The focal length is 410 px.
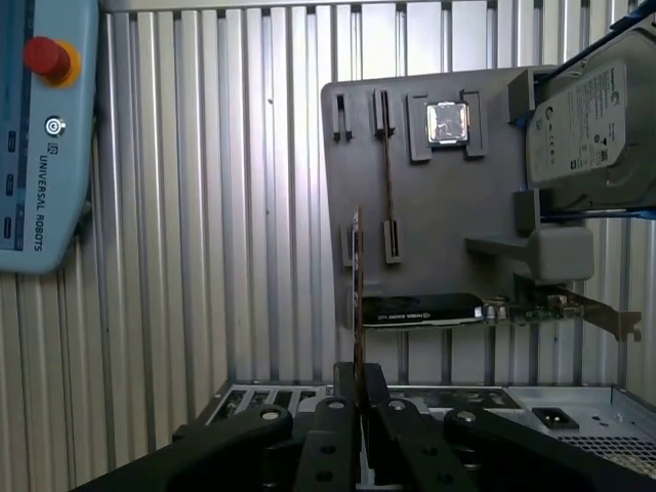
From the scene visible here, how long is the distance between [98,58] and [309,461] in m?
0.404

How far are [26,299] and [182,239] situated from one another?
0.163 meters

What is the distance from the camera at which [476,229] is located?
1.145 feet

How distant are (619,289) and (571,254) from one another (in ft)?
0.643

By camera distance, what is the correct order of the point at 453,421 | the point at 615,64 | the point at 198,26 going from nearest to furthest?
the point at 453,421 < the point at 615,64 < the point at 198,26

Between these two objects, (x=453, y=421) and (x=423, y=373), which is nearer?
(x=453, y=421)

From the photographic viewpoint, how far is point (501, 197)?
0.347m

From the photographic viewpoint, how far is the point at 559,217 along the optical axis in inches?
11.92

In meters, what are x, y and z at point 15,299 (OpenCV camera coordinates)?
(-0.294, 0.047, 0.377)

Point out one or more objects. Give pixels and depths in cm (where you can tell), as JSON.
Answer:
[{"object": "processor", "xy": [448, 121], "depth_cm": 33.3}, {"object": "expansion card", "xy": [420, 309], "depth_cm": 28.6}, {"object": "ribbed table", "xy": [205, 256], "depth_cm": 36.5}, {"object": "ram", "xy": [356, 297]}, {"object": "hard drive", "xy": [584, 117], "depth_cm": 26.0}, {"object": "grey holder", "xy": [442, 205], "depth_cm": 34.9}]

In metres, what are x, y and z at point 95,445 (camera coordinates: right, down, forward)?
(-0.222, 0.186, 0.382)

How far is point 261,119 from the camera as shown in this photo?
35.7cm

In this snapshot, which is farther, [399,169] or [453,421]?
[399,169]

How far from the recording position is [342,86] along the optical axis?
1.138 ft

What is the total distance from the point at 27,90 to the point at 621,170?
1.430 feet

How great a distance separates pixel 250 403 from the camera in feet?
1.078

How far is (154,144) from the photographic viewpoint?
1.185ft

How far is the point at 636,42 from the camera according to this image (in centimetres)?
21.5
